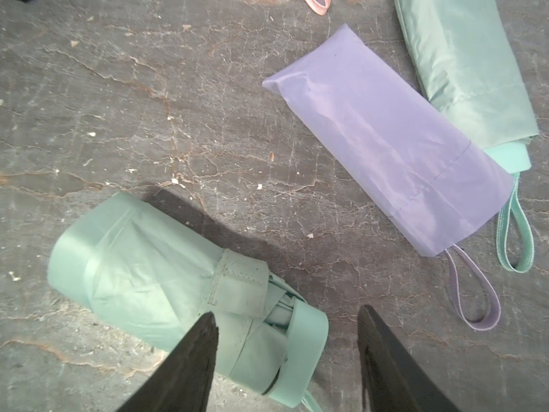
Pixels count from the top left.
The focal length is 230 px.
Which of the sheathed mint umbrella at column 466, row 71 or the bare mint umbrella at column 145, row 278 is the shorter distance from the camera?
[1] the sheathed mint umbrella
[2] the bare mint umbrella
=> 2
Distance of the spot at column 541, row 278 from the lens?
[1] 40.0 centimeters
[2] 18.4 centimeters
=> 2
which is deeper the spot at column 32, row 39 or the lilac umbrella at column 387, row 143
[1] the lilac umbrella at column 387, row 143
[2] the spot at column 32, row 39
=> 2
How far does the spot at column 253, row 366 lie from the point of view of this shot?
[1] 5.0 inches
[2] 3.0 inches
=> 1
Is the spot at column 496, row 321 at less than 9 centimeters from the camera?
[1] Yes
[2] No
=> 2
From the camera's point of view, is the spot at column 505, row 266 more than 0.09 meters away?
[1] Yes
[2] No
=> 1
